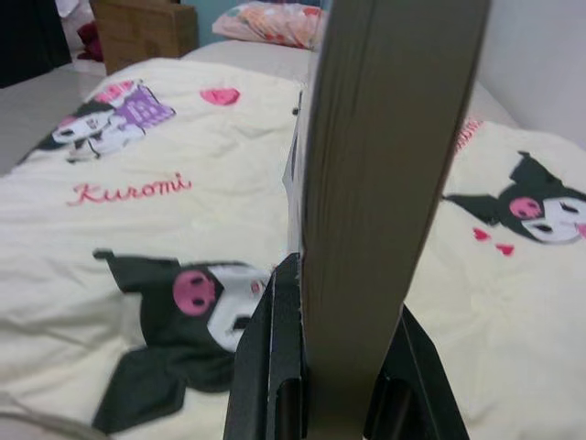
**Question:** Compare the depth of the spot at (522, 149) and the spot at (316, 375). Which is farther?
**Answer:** The spot at (522, 149) is more distant.

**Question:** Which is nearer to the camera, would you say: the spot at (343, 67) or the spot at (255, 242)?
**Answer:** The spot at (343, 67), I think.

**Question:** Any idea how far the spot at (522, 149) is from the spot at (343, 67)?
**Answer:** It comes to 68.6 cm.

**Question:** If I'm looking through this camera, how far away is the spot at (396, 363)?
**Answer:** Depth: 6.8 cm.

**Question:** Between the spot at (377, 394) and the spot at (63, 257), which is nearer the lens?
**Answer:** The spot at (377, 394).

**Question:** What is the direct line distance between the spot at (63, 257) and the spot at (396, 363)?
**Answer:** ~40.2 cm

